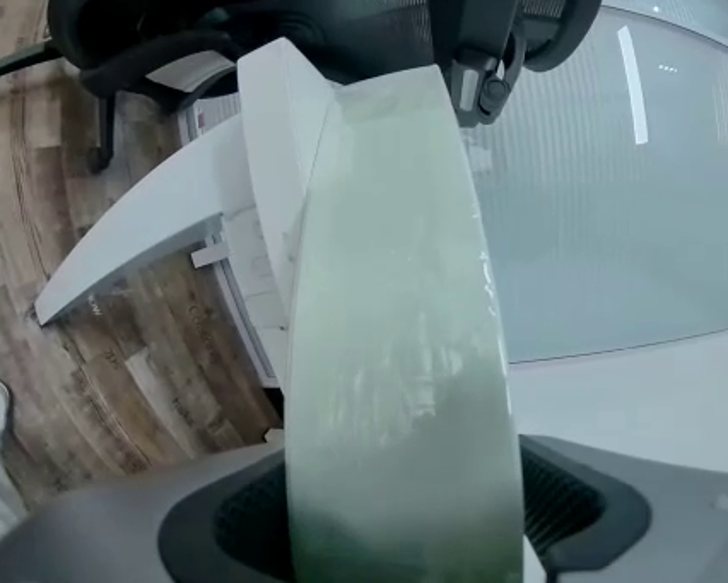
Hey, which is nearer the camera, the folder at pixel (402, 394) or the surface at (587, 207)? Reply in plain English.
The folder at pixel (402, 394).

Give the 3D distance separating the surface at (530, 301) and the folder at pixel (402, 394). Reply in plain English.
roughly 72.8cm

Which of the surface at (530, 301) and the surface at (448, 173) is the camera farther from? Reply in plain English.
The surface at (530, 301).

